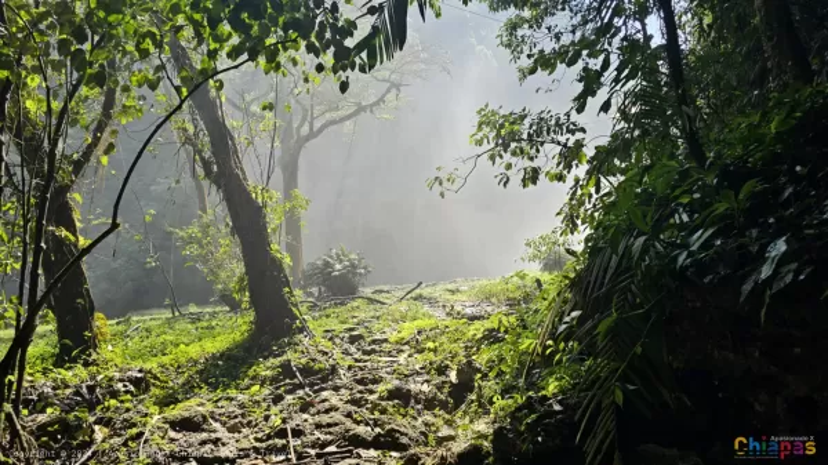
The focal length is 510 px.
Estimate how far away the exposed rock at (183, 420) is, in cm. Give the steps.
Endpoints: (165, 422), (208, 417)
True span ~ 27.0 cm
Span in the image = sqrt((208 - 165)**2 + (422 - 417)**2) = 43 px
Distance = focal length * true span / span in the image = 510 * 27.0 / 43 = 320.2 cm
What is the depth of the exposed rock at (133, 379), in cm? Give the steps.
Endpoints: (116, 381), (149, 381)
True span ~ 25.3 cm
Span in the image = 149 - 116 = 33 px
Distance = focal length * true span / span in the image = 510 * 25.3 / 33 = 391.0 cm
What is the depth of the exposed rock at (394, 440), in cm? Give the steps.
Endpoints: (372, 436), (413, 440)
True span ~ 21.3 cm
Span in the image = sqrt((413 - 372)**2 + (440 - 436)**2) = 41 px
Distance = focal length * true span / span in the image = 510 * 21.3 / 41 = 265.0 cm
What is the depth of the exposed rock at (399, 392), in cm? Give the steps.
Endpoints: (385, 394), (413, 394)
True span ~ 19.0 cm
Span in the image = 413 - 385 = 28 px
Distance = focal length * true span / span in the image = 510 * 19.0 / 28 = 346.1 cm
